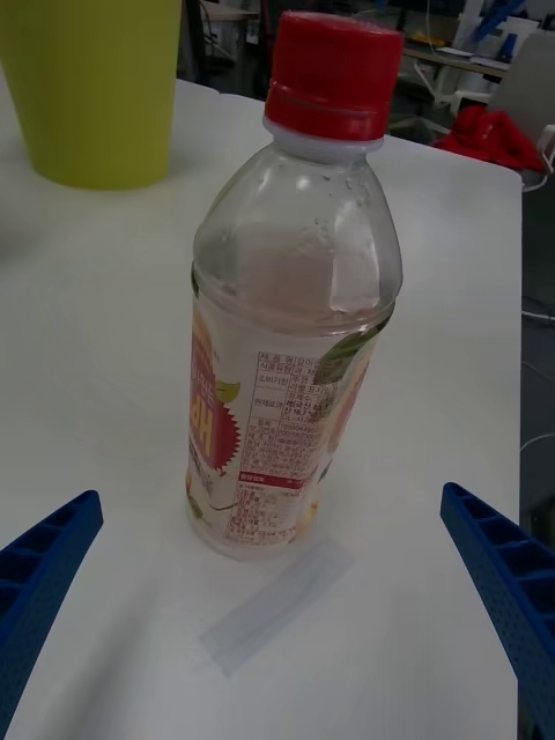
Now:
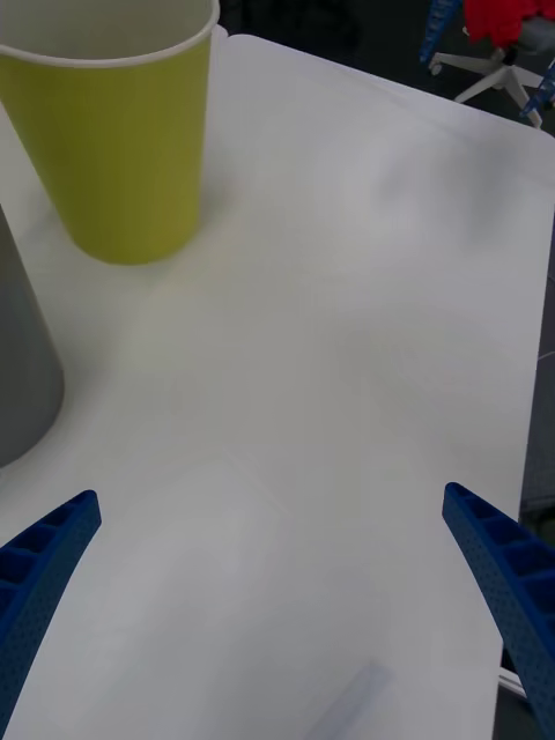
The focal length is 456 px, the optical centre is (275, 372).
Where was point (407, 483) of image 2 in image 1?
[385, 368]
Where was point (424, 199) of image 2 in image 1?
[397, 185]
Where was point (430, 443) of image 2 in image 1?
[411, 338]
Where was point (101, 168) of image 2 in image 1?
[66, 46]
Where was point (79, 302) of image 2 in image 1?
[30, 205]
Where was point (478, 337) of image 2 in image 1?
[459, 269]
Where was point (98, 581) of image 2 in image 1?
out of view
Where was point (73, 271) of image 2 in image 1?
[31, 187]
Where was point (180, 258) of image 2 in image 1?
[146, 191]
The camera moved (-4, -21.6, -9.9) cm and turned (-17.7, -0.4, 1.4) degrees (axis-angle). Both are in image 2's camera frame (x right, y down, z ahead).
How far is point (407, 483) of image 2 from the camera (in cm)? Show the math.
Same point in image 1: (385, 368)
Lens distortion: small
Without the rotation = (385, 368) rotated by (17.7, 0.4, -1.4) degrees = (392, 219)
Parallax in y = 219 - 483 = -264 px
Pixels from centre = 219 - 372 = -153 px
Depth = (focal length * move down - pixels from centre * move ahead) / parallax = (456 * (-21.6) - (-153) * (-9.9)) / (-264) = (-9849.6 - 1514.7) / (-264) = -11364.3 / (-264) = 43.0 cm
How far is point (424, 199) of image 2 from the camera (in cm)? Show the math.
Same point in image 1: (397, 185)
Lens distortion: small
Without the rotation = (397, 185) rotated by (17.7, 0.4, -1.4) degrees = (419, -15)
Parallax in y = -15 - 199 = -214 px
Pixels from centre = -15 - 372 = -387 px
Depth = (focal length * move down - pixels from centre * move ahead) / parallax = (456 * (-21.6) - (-387) * (-9.9)) / (-214) = (-9849.6 - 3831.3) / (-214) = -13680.9 / (-214) = 63.9 cm
